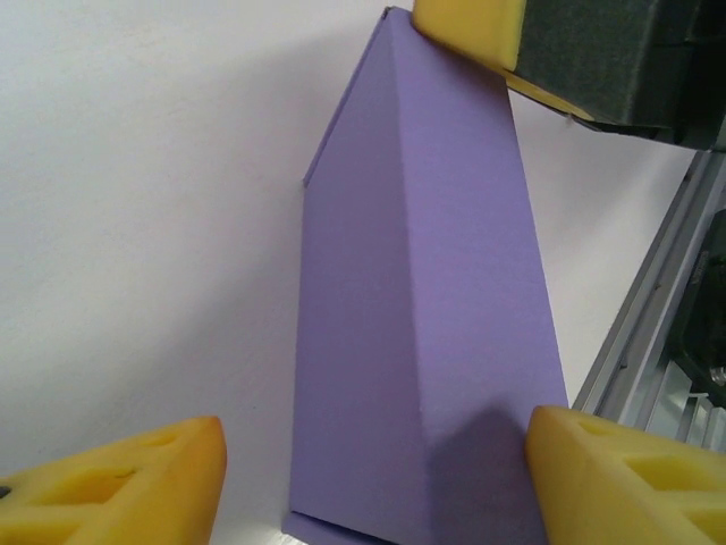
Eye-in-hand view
- Depth estimate for the box at 420,318, please.
- 0.100 m from the camera.
- Compute the depth of the rail at 652,341 in camera coordinates.
- Around 0.301 m.
- Estimate the distance that separates the rail at 652,341 and the spot at pixel 329,153.
- Just about 0.260 m.
- Report the depth value at the spot at pixel 195,336.
- About 0.177 m.
- How far does the spot at pixel 153,422 sit from the box at 420,318?
- roughly 0.116 m
- Camera distance of the spot at pixel 153,422?
- Close to 0.161 m.
- Which is at a greater distance from the camera, the spot at pixel 203,45 or the spot at pixel 660,353?
- The spot at pixel 660,353 is the farther one.
